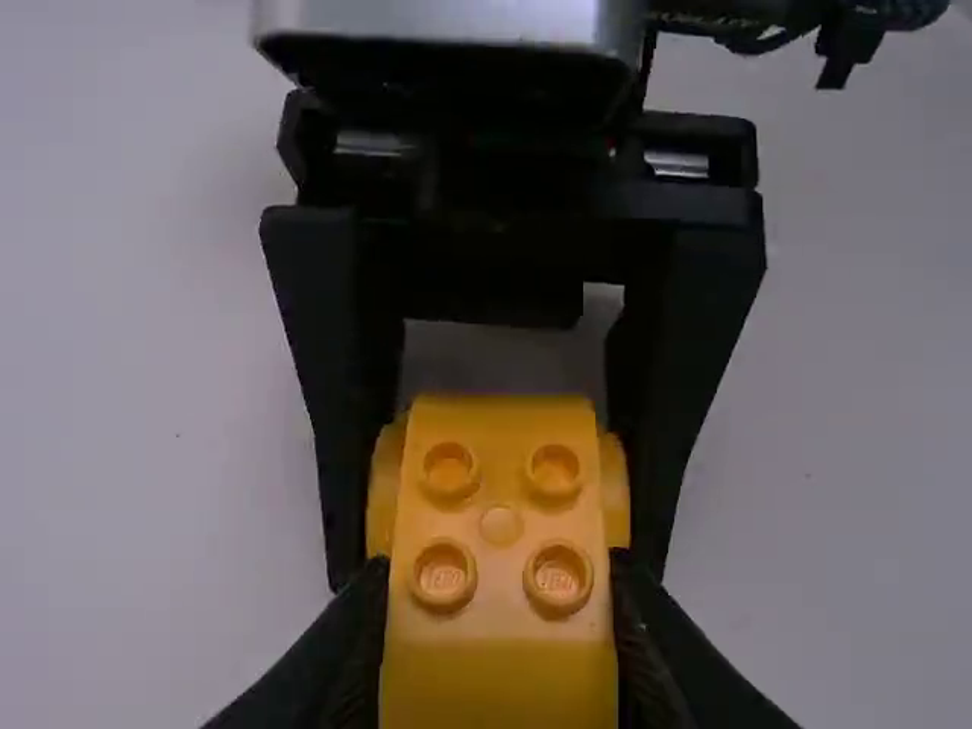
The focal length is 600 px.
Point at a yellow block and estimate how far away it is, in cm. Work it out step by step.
Pixel: (497, 497)
Opposite edges: (392, 562), (608, 562)
Span in the image = 608 − 392 = 216 px
Actual span ≈ 3.1 cm
Distance = focal length × actual span / span in the image = 600 × 3.1 / 216 = 8.6 cm
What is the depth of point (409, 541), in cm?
8.7
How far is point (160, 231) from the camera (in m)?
0.210
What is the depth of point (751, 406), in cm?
17.5
